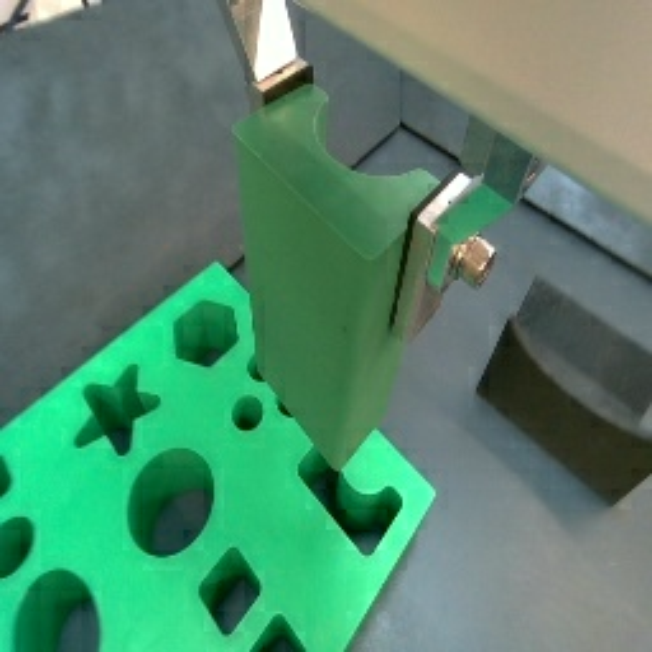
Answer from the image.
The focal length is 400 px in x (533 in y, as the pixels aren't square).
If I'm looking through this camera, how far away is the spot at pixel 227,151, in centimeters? Looks like 41.3 centimeters.
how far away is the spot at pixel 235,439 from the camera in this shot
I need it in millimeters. That's 269 millimeters.
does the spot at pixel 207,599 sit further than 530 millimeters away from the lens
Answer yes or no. no
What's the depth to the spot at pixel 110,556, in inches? Close to 9.0 inches.
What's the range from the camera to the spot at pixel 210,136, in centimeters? 40.0 centimeters from the camera.
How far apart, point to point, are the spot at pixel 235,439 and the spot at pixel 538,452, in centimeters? Looks like 24.7 centimeters.
